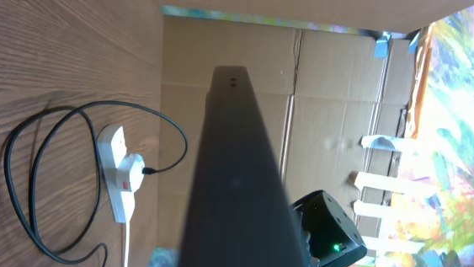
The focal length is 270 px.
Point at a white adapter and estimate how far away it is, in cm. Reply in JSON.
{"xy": [122, 168], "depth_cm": 46.5}
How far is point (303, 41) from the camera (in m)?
0.901
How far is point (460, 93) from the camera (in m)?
0.966
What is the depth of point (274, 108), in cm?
94.4
